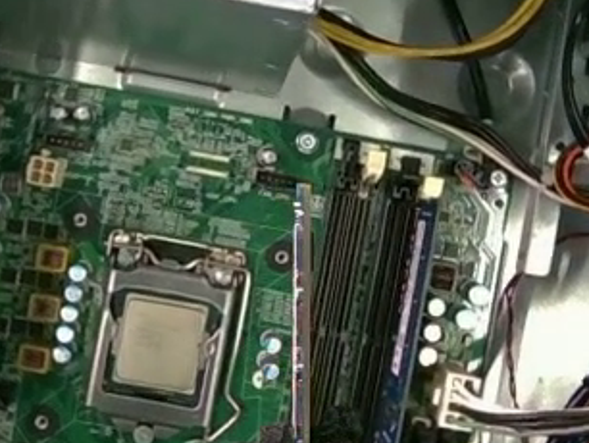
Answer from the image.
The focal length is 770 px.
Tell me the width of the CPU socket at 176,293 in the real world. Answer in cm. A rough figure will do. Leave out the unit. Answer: 5
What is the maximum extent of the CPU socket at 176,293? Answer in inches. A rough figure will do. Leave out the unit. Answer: 3
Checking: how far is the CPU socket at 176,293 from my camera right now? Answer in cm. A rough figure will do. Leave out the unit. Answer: 28
